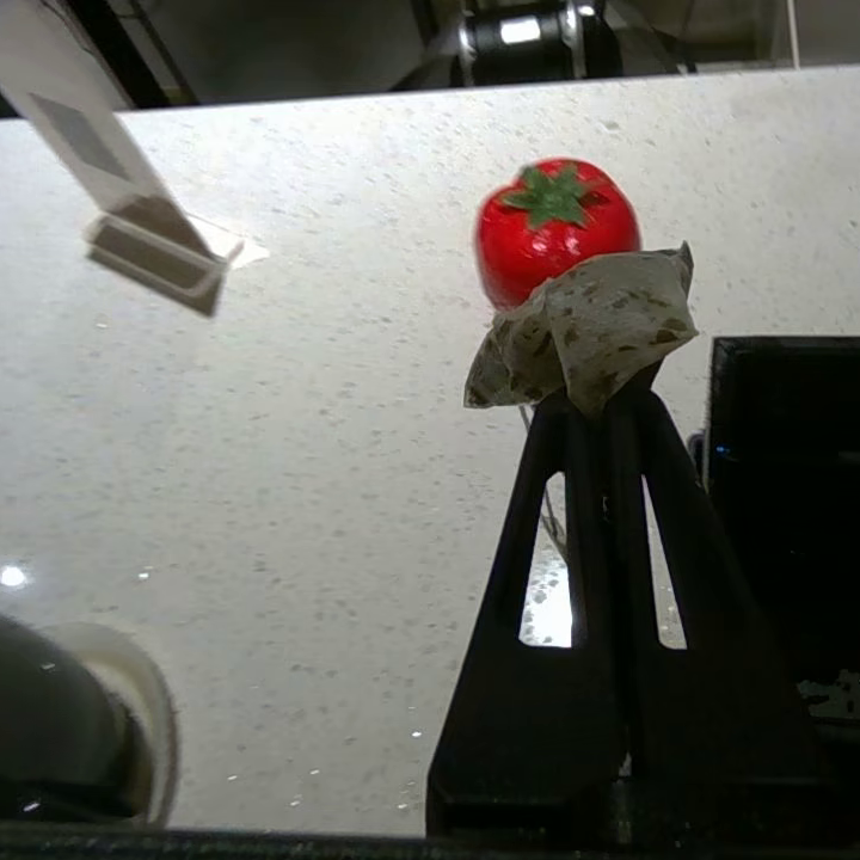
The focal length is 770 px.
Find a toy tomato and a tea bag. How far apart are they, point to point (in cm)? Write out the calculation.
Toy tomato: at (557, 219), depth ~ 31.6 cm
Tea bag: at (599, 324), depth ~ 10.5 cm
Gap in the image plane ~ 7.5 cm
Depth gap = 31.6 - 10.5 = 21.1 cm
Straight-line distance = sqrt(gap in the image plane**2 + depth gap**2) = sqrt(7.5**2 + 21.1**2) = 22.4 cm
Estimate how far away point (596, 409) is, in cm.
11.1
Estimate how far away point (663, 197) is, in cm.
39.6
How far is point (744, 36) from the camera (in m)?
1.446
